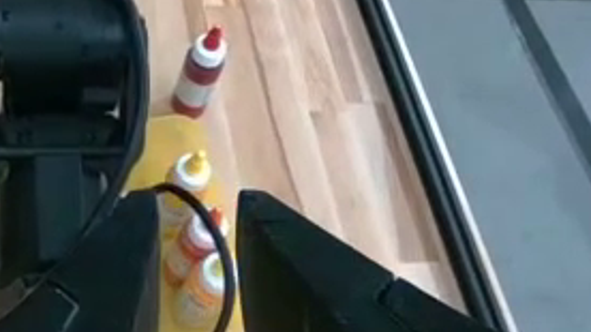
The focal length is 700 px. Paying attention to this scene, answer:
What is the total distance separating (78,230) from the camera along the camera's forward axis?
0.305 m

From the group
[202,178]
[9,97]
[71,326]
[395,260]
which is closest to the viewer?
[71,326]

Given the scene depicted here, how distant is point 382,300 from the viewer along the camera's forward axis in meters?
0.076

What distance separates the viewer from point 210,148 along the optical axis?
2.174 feet

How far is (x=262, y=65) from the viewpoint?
0.734 meters

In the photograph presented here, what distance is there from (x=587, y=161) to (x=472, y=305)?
5.004ft

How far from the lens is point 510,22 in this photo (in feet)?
7.394

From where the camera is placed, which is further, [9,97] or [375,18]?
[375,18]

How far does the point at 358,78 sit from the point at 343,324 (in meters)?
0.709

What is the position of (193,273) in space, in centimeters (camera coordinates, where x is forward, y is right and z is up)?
(51.5, -7.6, -7.8)

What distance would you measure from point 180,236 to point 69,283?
1.536 feet

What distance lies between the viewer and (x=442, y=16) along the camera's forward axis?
2173mm

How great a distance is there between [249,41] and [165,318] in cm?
31.3

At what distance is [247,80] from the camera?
0.717 meters

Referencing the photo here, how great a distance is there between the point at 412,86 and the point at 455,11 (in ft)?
4.968

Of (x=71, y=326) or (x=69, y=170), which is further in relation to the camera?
(x=69, y=170)

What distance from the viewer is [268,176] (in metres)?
0.670

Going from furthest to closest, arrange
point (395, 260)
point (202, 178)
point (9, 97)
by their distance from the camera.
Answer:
1. point (395, 260)
2. point (202, 178)
3. point (9, 97)

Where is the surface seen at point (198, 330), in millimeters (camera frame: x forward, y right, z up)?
(570, -80, -133)

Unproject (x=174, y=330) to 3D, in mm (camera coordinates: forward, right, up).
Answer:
(568, -99, -133)

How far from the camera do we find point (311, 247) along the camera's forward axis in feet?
0.291

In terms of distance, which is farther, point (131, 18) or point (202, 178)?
point (202, 178)

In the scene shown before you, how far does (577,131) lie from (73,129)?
1.985 metres
